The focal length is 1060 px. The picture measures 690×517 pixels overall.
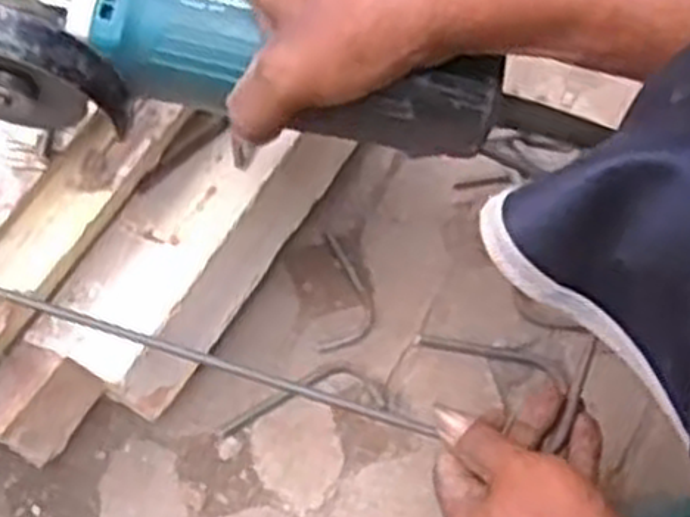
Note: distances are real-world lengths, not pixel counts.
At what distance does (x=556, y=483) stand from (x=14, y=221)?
12.71 inches

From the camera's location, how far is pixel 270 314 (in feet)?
2.315

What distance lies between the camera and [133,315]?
609 mm

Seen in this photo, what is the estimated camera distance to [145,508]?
2.150ft

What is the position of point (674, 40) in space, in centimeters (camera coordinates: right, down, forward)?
(12.3, -8.0, 41.9)

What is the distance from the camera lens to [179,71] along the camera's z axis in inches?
19.27

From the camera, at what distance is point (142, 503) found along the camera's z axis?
0.657 m

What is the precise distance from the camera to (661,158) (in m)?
0.315

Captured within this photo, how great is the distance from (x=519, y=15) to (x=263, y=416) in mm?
339

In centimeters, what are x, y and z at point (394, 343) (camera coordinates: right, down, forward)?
(3.2, 5.7, 69.4)

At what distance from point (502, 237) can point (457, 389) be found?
0.333m

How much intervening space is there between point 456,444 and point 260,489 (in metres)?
0.159

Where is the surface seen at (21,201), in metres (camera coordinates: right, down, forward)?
(-0.180, -0.031, 0.588)

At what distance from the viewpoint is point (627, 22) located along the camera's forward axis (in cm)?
42.1

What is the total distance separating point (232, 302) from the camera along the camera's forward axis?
0.644 metres

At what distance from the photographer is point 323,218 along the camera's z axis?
0.726m
